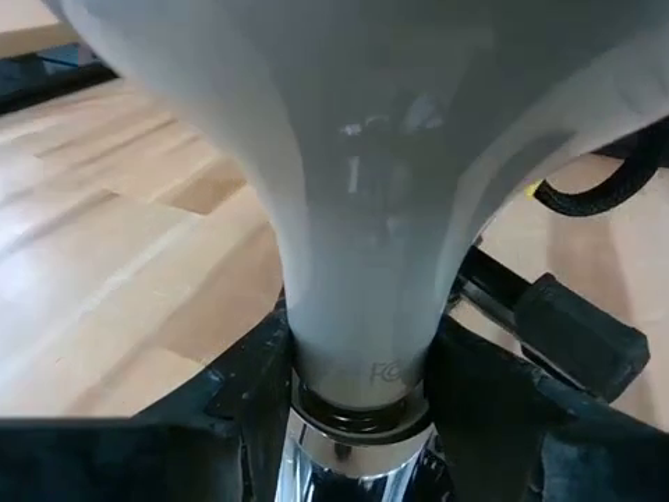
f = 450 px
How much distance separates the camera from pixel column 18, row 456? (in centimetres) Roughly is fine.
3 centimetres.
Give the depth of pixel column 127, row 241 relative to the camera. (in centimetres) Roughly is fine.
26 centimetres.
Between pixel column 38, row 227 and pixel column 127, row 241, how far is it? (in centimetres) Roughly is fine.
6 centimetres.
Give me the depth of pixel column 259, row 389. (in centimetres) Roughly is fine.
7 centimetres.
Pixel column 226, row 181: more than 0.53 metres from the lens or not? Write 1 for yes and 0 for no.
0
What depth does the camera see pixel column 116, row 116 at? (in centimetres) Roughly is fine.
42 centimetres.
